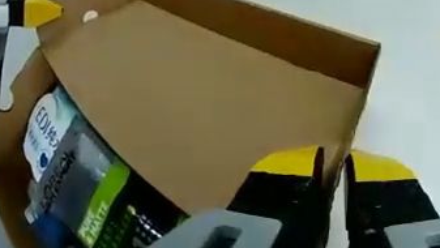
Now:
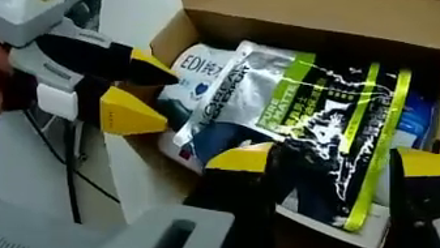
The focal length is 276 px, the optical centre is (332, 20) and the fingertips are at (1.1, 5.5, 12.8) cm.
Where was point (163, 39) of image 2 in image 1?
[21, 83]
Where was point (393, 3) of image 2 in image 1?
[271, 71]
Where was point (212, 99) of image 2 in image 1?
[48, 181]
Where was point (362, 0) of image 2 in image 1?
[235, 59]
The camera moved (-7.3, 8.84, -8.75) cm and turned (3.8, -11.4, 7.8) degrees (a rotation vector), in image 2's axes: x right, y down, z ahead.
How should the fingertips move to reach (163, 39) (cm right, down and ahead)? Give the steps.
Same point in image 1: (21, 83)
Lens distortion: too large to triangulate
Depth ≈ 26.8 cm
Right of the camera ≈ -19.0 cm
Down from the camera ≈ 2.1 cm
Offset = (right, down, depth) - fingertips = (-19.0, 2.1, 26.8) - (1.1, 5.5, 12.8) = (-20.1, -3.4, 14.0) cm
Would the fingertips close on that exact spot? no
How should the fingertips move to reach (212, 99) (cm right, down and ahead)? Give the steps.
Same point in image 1: (48, 181)
Lens distortion: too large to triangulate
Depth ≈ 20.8 cm
Right of the camera ≈ -10.0 cm
Down from the camera ≈ 6.6 cm
Offset = (right, down, depth) - fingertips = (-10.0, 6.6, 20.8) - (1.1, 5.5, 12.8) = (-11.1, 1.1, 8.0) cm
Would the fingertips close on that exact spot? no
